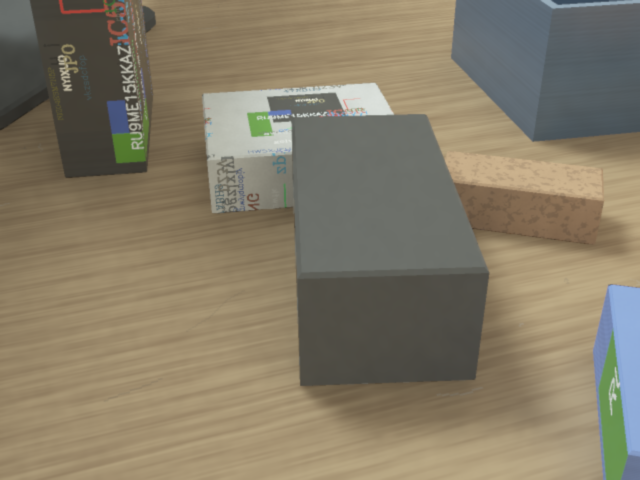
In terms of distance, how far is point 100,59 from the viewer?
340 mm

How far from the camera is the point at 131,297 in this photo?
11.39 inches

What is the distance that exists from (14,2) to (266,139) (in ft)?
1.096

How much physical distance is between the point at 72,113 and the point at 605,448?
255 mm

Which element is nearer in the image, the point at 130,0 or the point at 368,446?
the point at 368,446

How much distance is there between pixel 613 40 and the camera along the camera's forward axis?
37.6 centimetres

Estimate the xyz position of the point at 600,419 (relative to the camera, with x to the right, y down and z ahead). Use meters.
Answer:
(0.082, 0.052, 0.232)

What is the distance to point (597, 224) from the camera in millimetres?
311

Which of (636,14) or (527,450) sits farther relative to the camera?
(636,14)

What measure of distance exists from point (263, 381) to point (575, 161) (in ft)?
0.676

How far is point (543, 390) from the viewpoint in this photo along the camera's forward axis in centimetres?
24.7

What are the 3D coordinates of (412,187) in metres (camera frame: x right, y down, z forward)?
(0.031, -0.018, 0.268)

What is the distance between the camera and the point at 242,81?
46.9 cm

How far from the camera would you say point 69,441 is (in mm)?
230

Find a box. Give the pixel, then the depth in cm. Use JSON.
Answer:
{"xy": [529, 196], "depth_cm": 31.3}

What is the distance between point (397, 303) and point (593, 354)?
74 millimetres

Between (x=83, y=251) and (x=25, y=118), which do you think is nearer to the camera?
(x=83, y=251)

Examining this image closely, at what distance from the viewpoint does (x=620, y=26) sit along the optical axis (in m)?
0.373
